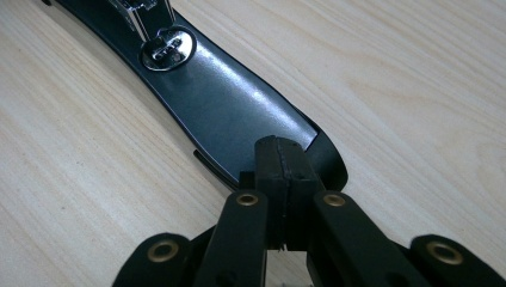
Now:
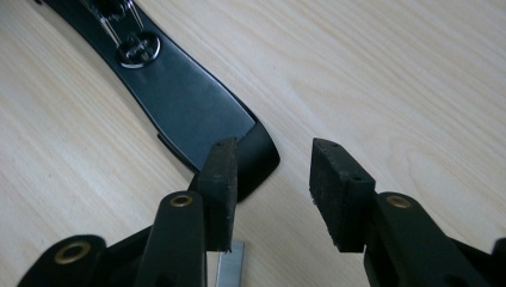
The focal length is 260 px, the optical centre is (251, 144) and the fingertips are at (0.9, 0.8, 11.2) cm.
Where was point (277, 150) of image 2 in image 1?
[344, 163]
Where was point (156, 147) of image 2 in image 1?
[193, 167]
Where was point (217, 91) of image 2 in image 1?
[269, 97]
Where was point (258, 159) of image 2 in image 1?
[324, 173]
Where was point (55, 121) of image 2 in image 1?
[68, 140]
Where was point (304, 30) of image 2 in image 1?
[356, 21]
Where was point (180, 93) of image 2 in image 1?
[222, 101]
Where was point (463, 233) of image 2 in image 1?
out of view
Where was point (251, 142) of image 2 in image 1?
[315, 154]
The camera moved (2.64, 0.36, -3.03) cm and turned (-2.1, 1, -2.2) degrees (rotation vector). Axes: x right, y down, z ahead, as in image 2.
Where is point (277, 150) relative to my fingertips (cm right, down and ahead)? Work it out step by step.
Same point in image 1: (344, 163)
Lens distortion: small
With the camera's turn undone = (344, 163) rotated by (2.1, -1, 2.2) degrees = (338, 157)
Shift in x = 338 - 277 = 61 px
Pixels from centre = 338 - 251 = 87 px
Depth = (focal length * move right - pixels from centre * move ahead) / shift = (260 * 2.64 - 87 * (-3.03)) / 61 = (686.4 - (-263.61)) / 61 = 950.01 / 61 = 15.6 cm
Right of the camera = (x - centre x) * depth / focal length = (277 - 251) * 15.6 / 260 = 1.6 cm
Down from the camera = (y - centre y) * depth / focal length = (150 - 144) * 15.6 / 260 = 0.4 cm
Offset = (right, down, depth) - fingertips = (1.6, 0.4, 15.6) - (0.9, 0.8, 11.2) = (0.7, -0.4, 4.4) cm
Between the fingers? no
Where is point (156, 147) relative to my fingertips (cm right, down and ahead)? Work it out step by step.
Same point in image 1: (193, 167)
Lens distortion: small
With the camera's turn undone = (193, 167) rotated by (2.1, -1, 2.2) degrees = (188, 155)
Shift in x = 188 - 156 = 32 px
Pixels from centre = 188 - 251 = -63 px
Depth = (focal length * move right - pixels from centre * move ahead) / shift = (260 * 2.64 - (-63) * (-3.03)) / 32 = (686.4 - 190.89) / 32 = 495.51 / 32 = 15.5 cm
Right of the camera = (x - centre x) * depth / focal length = (156 - 251) * 15.5 / 260 = -5.7 cm
Down from the camera = (y - centre y) * depth / focal length = (147 - 144) * 15.5 / 260 = 0.2 cm
Offset = (right, down, depth) - fingertips = (-5.7, 0.2, 15.5) - (0.9, 0.8, 11.2) = (-6.6, -0.6, 4.3) cm
Between the fingers? no
